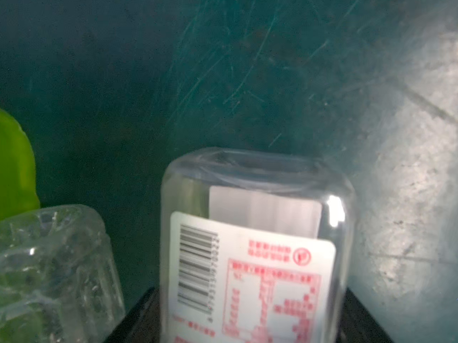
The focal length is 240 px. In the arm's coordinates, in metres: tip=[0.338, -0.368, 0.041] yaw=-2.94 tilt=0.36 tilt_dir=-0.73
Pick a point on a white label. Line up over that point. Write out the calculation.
White label: pixel (272, 274)
Spot straight below the gripper: (237, 292)
Gap right in the picture ≈ 0.014 m
Gap up in the picture ≈ 0.023 m
Picture right, in the arm's axes = (cos(yaw), sin(yaw)) = (cos(-2.94), sin(-2.94)) = (-0.980, -0.200)
Picture up, in the arm's axes = (-sin(yaw), cos(yaw)) = (0.200, -0.980)
Move = gap right * picture right + gap up * picture up = 0.014 * (-0.980, -0.200) + 0.023 * (0.200, -0.980) = (-0.009, -0.025) m
Goal = tip + move = (0.338, -0.368) + (-0.009, -0.025) = (0.329, -0.393) m
Distance to move = sqrt((-0.009)^2 + (-0.025)^2) = 0.027 m
Lined up to begin with (within 0.02 m)? 0.027 >= 0.02, so no
